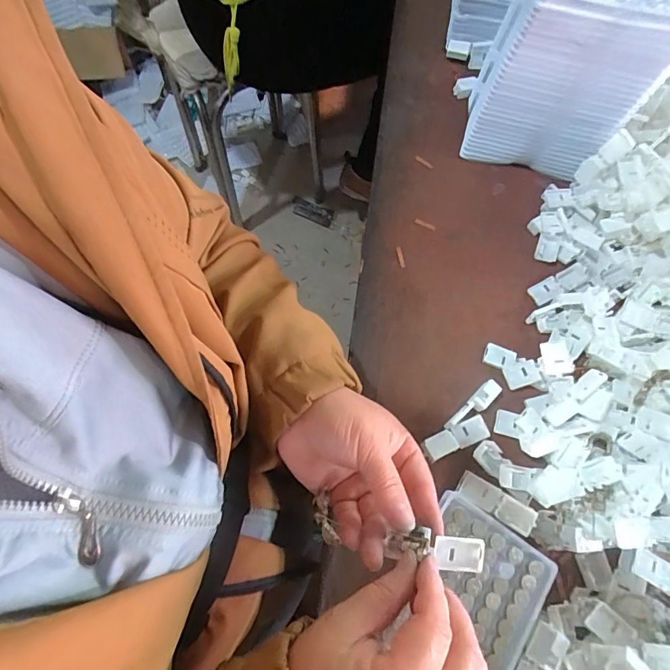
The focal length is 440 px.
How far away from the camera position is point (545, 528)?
13.02 inches

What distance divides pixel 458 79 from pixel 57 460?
53.3 centimetres

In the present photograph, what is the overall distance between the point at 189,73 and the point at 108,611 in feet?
3.218

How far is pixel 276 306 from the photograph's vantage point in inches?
12.74

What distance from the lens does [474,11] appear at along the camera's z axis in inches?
19.25

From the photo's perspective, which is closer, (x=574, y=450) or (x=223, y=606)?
(x=223, y=606)

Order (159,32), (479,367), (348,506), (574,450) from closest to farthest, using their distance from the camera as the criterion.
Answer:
(348,506), (574,450), (479,367), (159,32)

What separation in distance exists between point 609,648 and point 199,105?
1.071 m

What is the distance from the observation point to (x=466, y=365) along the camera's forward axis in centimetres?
38.8

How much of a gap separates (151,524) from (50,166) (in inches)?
6.61

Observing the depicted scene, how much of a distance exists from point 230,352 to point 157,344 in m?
0.070

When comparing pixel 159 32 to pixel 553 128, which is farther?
pixel 159 32

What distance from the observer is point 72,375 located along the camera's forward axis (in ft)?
0.631

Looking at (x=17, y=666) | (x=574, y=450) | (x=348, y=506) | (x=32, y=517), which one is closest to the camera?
(x=17, y=666)

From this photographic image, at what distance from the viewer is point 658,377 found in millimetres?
343

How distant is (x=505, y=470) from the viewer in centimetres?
33.7

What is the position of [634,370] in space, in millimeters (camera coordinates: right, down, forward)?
(250, 30, 365)

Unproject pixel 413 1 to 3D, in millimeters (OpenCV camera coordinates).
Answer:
(107, -453, 594)

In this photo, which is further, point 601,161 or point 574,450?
point 601,161

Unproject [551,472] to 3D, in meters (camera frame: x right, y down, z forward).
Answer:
(0.165, 0.105, 0.334)

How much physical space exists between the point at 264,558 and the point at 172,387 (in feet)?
0.546

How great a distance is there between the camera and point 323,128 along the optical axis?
1.376 metres

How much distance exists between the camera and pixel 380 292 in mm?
407
